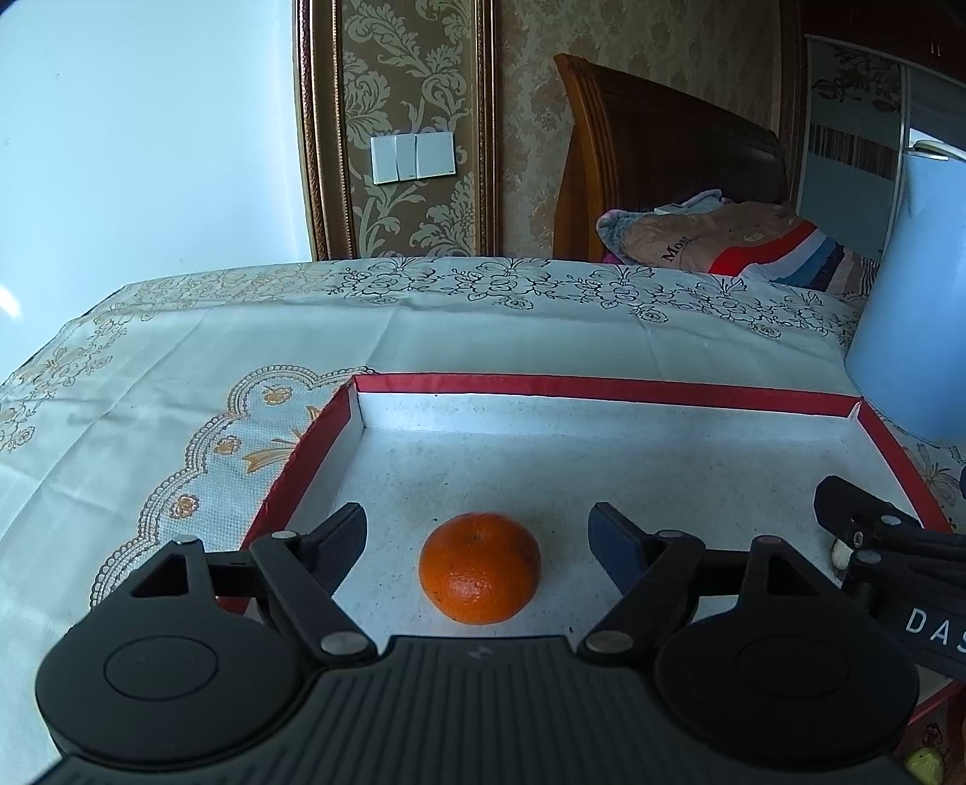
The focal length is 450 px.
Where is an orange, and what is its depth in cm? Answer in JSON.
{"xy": [479, 568], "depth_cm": 14.3}
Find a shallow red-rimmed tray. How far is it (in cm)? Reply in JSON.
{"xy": [604, 387], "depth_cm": 23.1}
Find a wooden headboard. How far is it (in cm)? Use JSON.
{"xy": [665, 163], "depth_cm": 112.2}
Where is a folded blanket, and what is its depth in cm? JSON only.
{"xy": [713, 242], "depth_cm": 90.5}
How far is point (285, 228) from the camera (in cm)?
70.0
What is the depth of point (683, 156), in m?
1.182
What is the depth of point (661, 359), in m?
0.318
